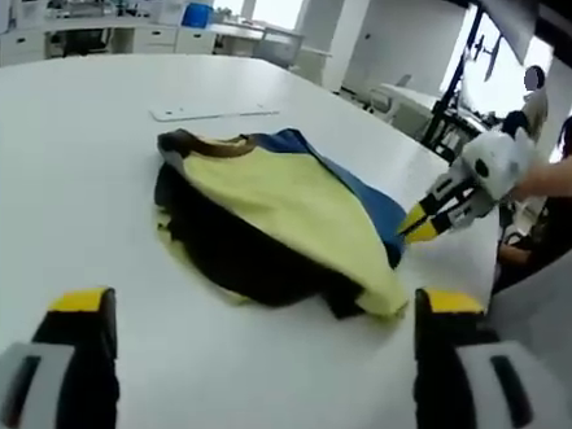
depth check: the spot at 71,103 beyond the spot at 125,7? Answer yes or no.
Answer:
no
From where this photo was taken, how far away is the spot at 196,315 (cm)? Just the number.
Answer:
20.3
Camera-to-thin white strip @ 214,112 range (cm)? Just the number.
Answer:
51.0
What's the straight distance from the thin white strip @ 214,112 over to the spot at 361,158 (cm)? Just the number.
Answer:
31.6
